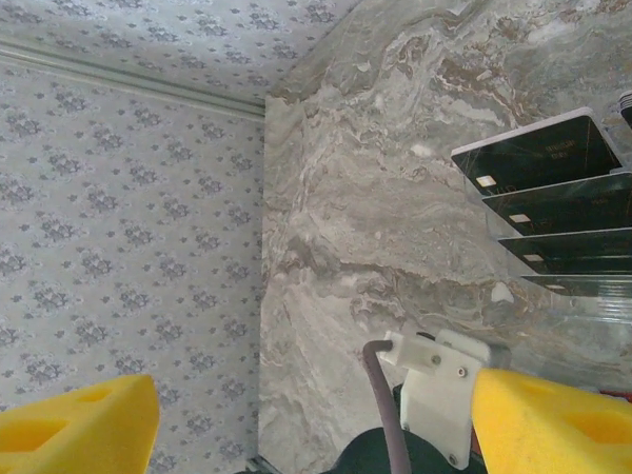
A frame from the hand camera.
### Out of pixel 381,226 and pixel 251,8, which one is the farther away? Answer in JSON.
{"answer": "pixel 251,8"}

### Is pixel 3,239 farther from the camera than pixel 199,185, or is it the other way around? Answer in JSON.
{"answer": "pixel 199,185"}

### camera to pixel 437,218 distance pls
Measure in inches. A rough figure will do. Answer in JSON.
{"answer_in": 17}

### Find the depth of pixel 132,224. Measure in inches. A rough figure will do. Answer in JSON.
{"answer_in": 29}

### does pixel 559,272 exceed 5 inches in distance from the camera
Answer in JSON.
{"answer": true}

